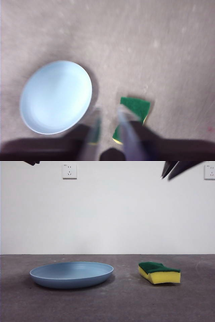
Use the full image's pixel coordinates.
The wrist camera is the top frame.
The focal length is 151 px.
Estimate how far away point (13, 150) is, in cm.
5.2
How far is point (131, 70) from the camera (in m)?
0.412
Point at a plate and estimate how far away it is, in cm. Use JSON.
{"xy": [55, 95], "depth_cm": 42.1}
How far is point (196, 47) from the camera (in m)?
0.400
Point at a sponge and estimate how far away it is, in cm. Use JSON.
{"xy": [136, 106], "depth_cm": 33.4}
